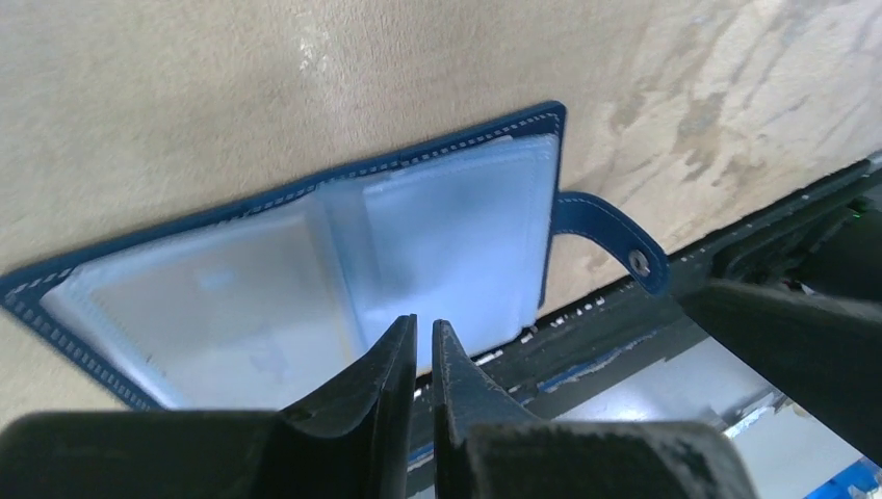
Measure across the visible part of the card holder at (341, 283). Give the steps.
Actual span ≈ 17.5 cm
Edge pixels: (74, 362), (602, 199)
Span in the image = √((602 - 74)² + (362 - 199)²) = 553 px
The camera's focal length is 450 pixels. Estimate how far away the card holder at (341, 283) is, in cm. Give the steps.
Distance from the camera = focal length · actual span / span in the image = 450 · 17.5 / 553 = 14.2 cm
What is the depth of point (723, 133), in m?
0.199
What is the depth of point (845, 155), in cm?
27.2
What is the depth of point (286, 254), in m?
0.131
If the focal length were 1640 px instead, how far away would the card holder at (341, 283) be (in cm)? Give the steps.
Distance from the camera = focal length · actual span / span in the image = 1640 · 17.5 / 553 = 51.9 cm
